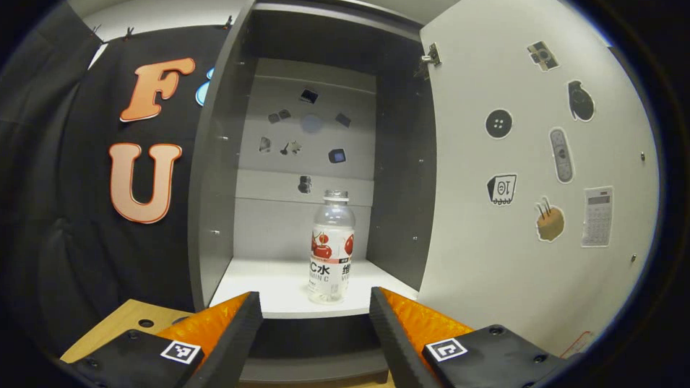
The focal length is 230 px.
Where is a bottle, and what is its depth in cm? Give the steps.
Location: (330, 248)
Endpoints: (311, 245), (353, 249)
Span in pixels = √((353 - 311)² + (249 - 245)²) = 42 px
True span ≈ 6.4 cm
Depth = focal length × true span / span in pixels = 230 × 6.4 / 42 = 35.0 cm
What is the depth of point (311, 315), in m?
0.294
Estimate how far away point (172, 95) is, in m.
0.666
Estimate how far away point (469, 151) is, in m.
0.287
